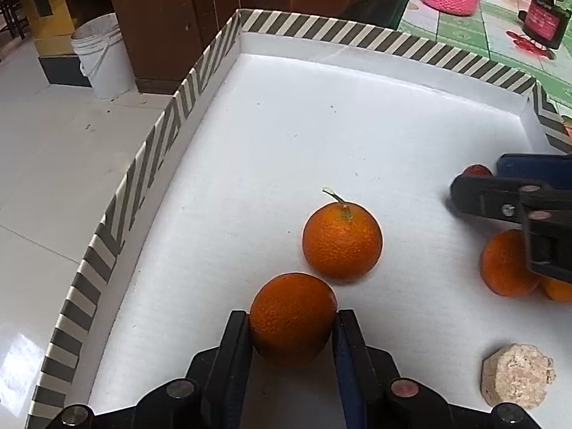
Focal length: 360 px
Set the gripper width for the orange located at x=294, y=310: how wide is it? Use a full sentence.
A grasp on the orange located at x=294, y=310 requires a jaw opening of about 27 mm.
Range to the orange located at x=294, y=310? Use a full sentence.
The range from the camera to the orange located at x=294, y=310 is 109 mm.
